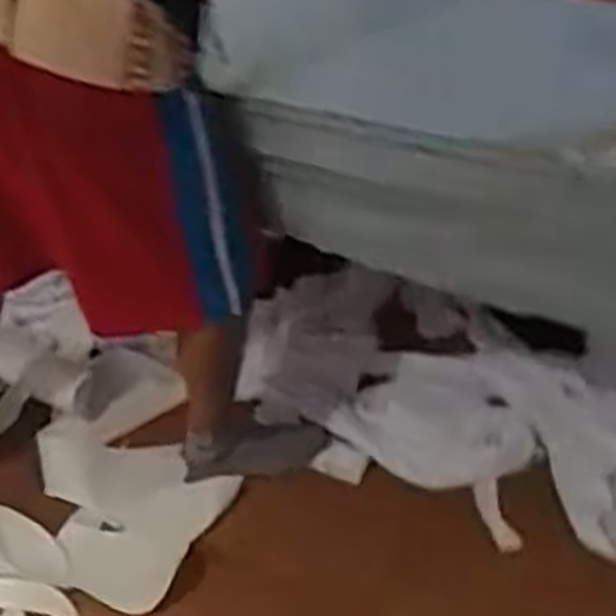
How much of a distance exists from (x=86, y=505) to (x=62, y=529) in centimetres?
5.5

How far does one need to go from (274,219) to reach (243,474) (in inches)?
20.74

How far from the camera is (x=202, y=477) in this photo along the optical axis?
71.46 inches

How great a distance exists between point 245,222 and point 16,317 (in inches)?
35.28

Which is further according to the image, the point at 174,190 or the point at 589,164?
the point at 174,190

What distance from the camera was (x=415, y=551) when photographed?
69.49 inches

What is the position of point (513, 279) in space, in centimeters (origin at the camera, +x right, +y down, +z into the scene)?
(24.7, -3.3, 131.6)

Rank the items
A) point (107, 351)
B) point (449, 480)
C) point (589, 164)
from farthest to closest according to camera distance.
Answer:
point (107, 351) > point (449, 480) > point (589, 164)

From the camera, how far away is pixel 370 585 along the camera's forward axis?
1756mm

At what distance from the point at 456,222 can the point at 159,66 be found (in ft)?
1.287

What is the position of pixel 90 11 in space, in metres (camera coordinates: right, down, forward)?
(-0.235, -0.320, 1.189)

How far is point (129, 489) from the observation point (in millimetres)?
1798

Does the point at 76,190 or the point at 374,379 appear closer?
the point at 76,190

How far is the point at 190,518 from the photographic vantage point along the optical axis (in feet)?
5.764

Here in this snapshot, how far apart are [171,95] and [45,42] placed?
149mm

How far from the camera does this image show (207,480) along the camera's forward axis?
1798mm

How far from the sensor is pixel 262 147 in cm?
135.7

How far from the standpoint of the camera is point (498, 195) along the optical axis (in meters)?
1.252

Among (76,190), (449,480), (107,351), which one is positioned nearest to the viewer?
(76,190)

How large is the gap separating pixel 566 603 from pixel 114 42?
1085mm

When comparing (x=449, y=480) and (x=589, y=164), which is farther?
(x=449, y=480)

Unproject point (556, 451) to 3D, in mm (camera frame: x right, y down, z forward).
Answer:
(401, 232, 1750)

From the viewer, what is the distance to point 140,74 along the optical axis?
1.231m
